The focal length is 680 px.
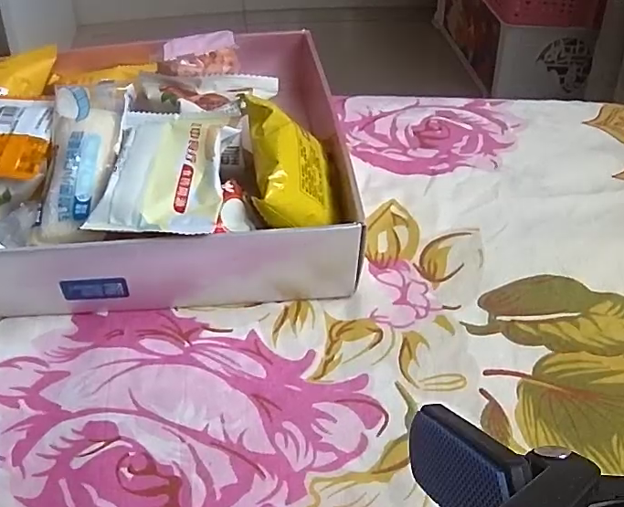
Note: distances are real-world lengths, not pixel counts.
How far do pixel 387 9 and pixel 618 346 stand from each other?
1.084 metres

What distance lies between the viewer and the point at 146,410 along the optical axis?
10.89 inches

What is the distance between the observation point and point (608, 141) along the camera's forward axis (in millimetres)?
440

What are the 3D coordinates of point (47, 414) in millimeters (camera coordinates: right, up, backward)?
(-113, -70, -273)

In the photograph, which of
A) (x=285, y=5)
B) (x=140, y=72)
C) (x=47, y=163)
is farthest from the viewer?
(x=285, y=5)

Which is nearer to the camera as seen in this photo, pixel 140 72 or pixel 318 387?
pixel 318 387

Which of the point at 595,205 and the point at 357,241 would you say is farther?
the point at 595,205

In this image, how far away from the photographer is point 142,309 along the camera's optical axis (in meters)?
0.315

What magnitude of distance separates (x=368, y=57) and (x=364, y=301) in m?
0.888

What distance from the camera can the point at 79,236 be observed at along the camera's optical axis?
0.991 ft

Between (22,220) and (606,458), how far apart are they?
11.60 inches

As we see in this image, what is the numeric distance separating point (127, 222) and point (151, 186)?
21 mm

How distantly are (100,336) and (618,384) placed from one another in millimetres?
245

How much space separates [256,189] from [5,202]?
12.6 cm

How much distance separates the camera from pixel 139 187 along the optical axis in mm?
300

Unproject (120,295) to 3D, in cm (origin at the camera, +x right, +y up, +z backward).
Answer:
(-8.8, -1.9, -30.5)

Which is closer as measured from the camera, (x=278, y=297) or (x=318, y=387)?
(x=318, y=387)

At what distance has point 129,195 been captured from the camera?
0.298 meters

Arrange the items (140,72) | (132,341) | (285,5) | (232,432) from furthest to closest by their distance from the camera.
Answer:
(285,5) > (140,72) > (132,341) > (232,432)

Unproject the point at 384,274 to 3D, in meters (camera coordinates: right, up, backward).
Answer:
(0.036, -0.010, -0.341)

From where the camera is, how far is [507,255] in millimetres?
353

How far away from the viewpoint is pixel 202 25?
119.8 centimetres

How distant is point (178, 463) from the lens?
260 millimetres
